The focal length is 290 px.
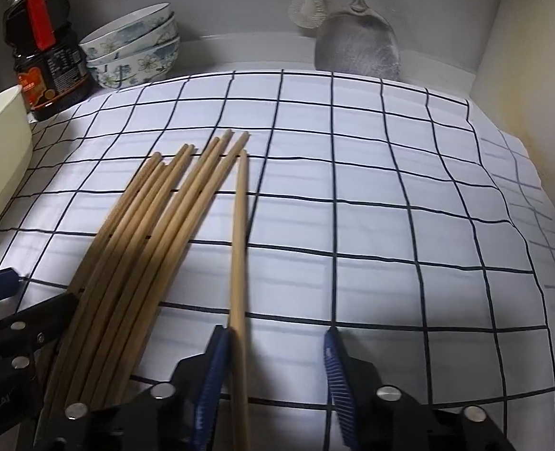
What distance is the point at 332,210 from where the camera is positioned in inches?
6.82

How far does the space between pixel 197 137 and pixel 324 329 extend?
0.177 meters

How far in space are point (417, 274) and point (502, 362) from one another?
2.78 inches

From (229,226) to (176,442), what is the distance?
0.122 metres

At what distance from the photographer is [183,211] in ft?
0.550

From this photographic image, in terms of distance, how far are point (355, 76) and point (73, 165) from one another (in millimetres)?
273

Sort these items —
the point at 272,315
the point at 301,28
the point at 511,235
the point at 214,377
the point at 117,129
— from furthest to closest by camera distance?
the point at 301,28
the point at 117,129
the point at 511,235
the point at 272,315
the point at 214,377

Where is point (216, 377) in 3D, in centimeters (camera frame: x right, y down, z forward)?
(-2.0, 4.8, 8.3)

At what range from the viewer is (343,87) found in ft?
0.830

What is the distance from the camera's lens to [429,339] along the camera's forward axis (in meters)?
0.121

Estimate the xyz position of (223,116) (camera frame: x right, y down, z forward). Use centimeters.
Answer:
(-4.7, -9.6, 24.3)

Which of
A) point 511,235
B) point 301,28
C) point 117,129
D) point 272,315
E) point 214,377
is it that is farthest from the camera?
point 301,28

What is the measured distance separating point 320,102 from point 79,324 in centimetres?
24.7

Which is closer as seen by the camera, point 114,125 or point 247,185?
point 247,185

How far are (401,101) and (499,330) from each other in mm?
215

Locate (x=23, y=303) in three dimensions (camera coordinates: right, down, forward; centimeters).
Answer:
(-16.0, 4.1, 12.9)

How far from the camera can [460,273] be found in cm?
14.4

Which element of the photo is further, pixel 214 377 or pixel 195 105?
pixel 195 105

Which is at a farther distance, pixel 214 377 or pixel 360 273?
pixel 360 273

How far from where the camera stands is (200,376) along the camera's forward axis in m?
0.078

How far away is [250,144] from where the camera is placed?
0.713ft

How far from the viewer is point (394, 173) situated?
19.7 centimetres

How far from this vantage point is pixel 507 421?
87 millimetres
